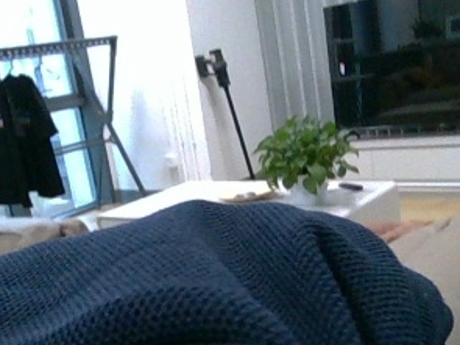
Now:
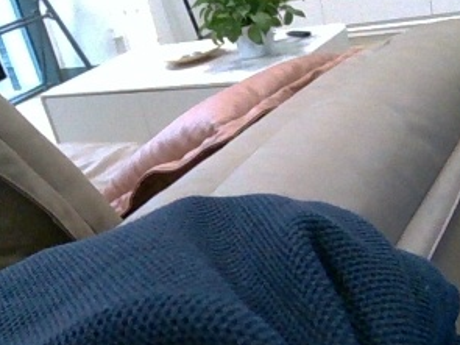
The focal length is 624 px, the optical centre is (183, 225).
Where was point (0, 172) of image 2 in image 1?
hidden
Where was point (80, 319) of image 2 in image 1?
on the gripper
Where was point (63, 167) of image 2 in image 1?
hidden
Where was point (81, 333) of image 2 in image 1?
on the gripper
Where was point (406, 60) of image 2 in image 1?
out of view
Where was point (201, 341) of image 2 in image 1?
on the gripper
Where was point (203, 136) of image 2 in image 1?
hidden
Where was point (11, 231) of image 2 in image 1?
out of view
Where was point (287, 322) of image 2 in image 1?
on the gripper
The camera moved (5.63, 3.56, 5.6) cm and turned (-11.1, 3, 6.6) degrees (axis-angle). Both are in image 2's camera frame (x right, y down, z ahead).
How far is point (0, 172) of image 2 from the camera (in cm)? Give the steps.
Same point in image 1: hidden, so can't triangulate
Depth ~ 60.8 cm
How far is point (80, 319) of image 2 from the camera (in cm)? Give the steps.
Same point in image 1: it moves with the camera, so can't triangulate
Depth ~ 7.0 cm
